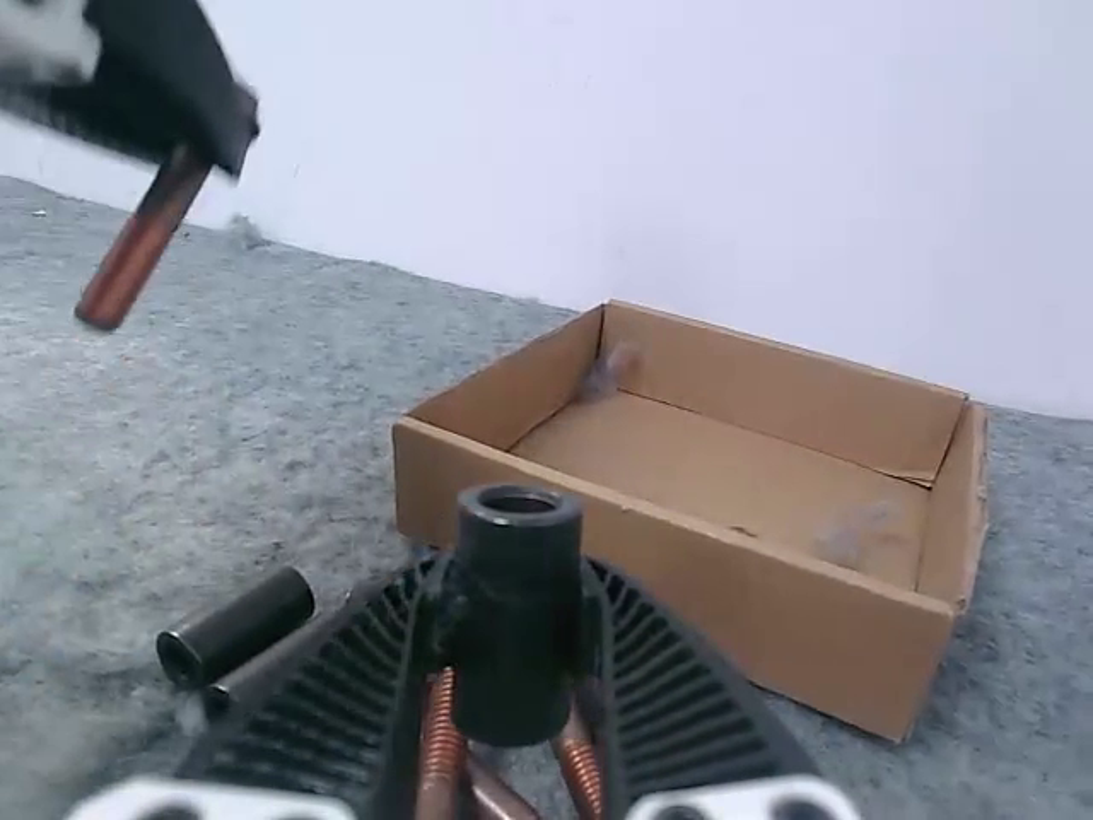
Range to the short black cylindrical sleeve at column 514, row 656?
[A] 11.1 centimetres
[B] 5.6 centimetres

[A]

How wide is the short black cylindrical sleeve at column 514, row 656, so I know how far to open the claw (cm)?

1.9 centimetres.

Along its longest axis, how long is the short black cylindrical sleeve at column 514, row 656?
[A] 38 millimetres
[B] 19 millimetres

[A]

